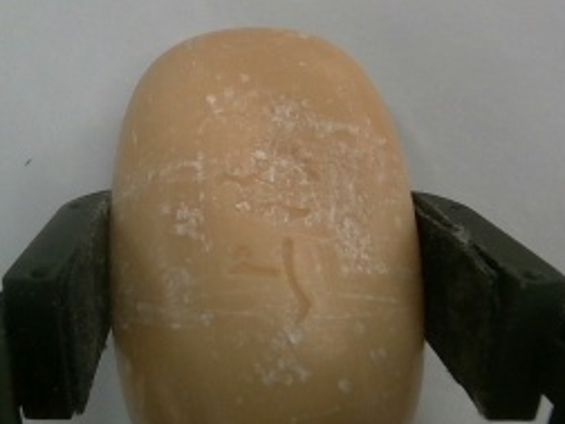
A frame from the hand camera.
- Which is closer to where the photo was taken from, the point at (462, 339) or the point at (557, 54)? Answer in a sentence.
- Of the point at (462, 339) and the point at (557, 54), the one in front from the camera's view is the point at (462, 339).
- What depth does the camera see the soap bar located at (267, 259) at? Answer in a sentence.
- The depth of the soap bar located at (267, 259) is 0.071 metres.
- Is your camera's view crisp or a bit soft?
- A bit soft
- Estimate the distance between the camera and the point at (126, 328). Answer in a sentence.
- The range from the camera to the point at (126, 328) is 0.075 metres.
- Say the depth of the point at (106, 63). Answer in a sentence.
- The estimated depth of the point at (106, 63) from the camera is 0.118 metres.
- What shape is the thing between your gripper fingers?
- A rounded, elongated oval
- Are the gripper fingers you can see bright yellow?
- No, they're dark, nearly black
